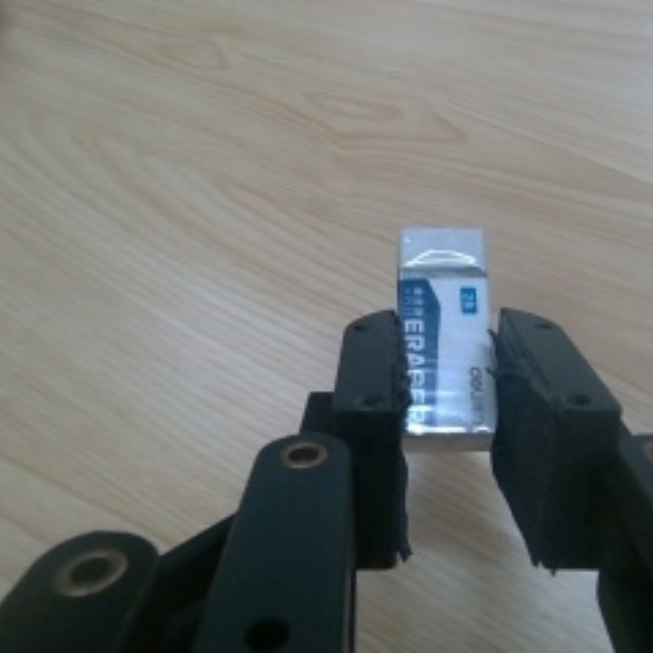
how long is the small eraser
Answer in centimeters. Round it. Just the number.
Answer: 4
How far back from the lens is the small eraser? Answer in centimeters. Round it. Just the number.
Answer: 10
